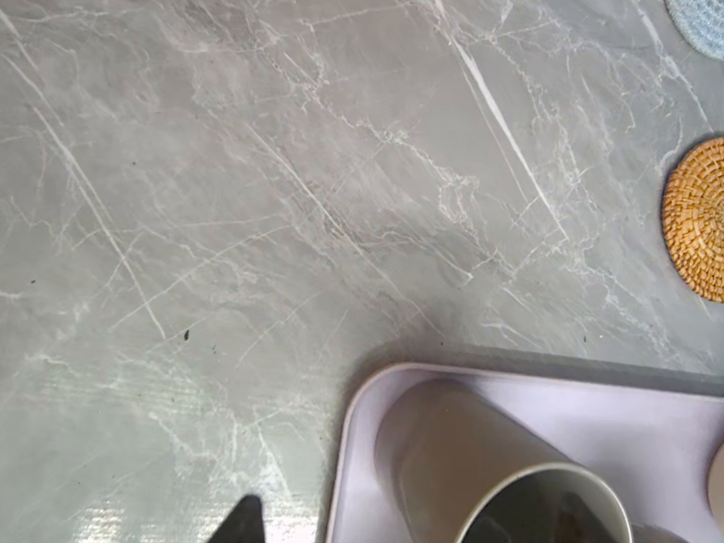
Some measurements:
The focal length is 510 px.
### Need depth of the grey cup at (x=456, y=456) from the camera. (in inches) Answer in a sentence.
From the viewpoint of this photo, the grey cup at (x=456, y=456) is 9 inches away.

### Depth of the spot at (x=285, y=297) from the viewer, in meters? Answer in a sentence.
The depth of the spot at (x=285, y=297) is 0.28 meters.

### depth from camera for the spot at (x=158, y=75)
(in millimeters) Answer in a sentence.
The distance between the lens and the spot at (x=158, y=75) is 261 millimeters.

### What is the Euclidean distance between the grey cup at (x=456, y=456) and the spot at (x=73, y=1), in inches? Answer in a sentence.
The Euclidean distance from the grey cup at (x=456, y=456) to the spot at (x=73, y=1) measures 11 inches.

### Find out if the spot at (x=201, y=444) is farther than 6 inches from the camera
yep

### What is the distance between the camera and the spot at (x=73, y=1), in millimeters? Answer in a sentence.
The z-distance from the camera to the spot at (x=73, y=1) is 253 millimeters.

